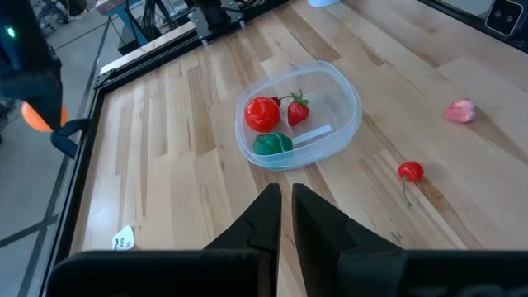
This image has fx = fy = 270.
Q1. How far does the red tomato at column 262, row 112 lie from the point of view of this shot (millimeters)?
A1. about 396 mm

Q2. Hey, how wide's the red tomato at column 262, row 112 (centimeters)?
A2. about 5.2 cm

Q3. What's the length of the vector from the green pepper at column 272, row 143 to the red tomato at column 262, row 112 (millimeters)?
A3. about 63 mm

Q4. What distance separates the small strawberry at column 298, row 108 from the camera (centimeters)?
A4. about 39.5 cm

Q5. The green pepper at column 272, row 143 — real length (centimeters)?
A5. about 5.2 cm

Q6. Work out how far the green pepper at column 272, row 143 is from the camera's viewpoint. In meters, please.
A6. about 0.357 m

